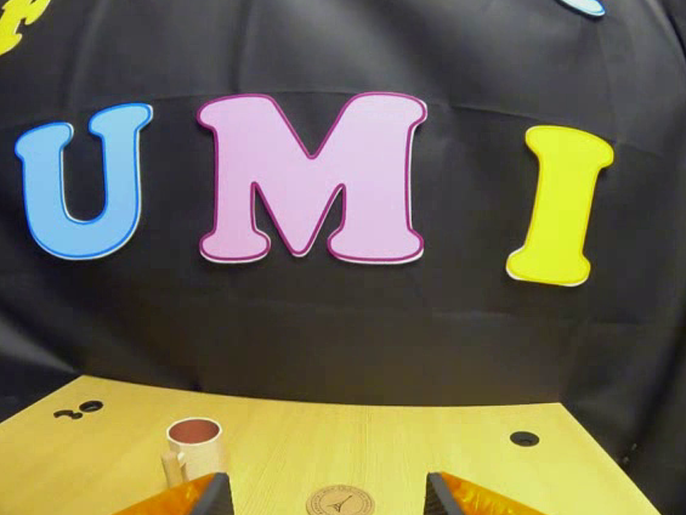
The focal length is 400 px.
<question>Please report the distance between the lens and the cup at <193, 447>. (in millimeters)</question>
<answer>I'd say 413 millimeters.</answer>
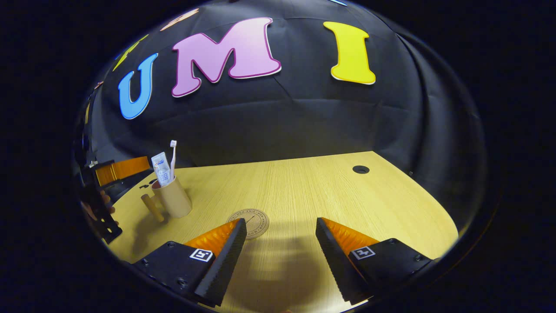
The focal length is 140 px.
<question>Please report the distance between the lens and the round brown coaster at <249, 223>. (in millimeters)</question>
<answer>I'd say 254 millimeters.</answer>
